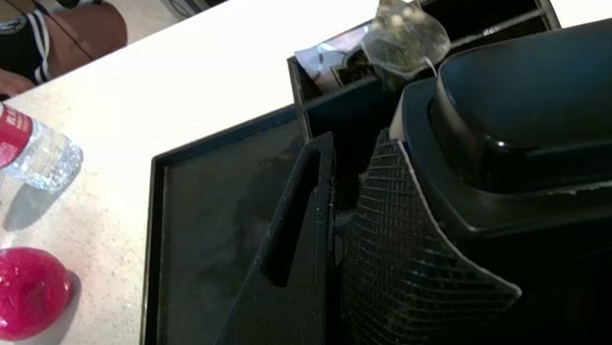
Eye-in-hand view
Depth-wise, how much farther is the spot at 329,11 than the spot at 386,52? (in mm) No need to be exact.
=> The range offset of the spot at 329,11 beyond the spot at 386,52 is 197 millimetres.
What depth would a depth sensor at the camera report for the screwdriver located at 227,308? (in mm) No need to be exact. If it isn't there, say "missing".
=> missing
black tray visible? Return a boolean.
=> True
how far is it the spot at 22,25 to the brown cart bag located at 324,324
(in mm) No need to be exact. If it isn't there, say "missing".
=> missing
